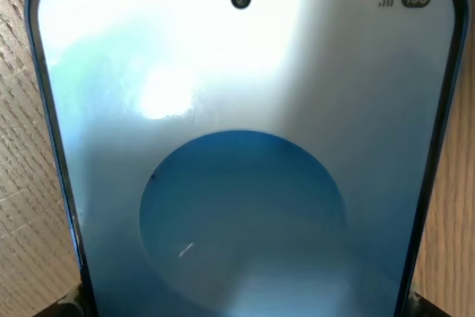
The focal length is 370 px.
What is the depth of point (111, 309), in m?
0.091
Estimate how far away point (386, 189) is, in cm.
7.6
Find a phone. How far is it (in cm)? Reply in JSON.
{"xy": [247, 94], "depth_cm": 7.0}
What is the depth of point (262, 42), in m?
0.067
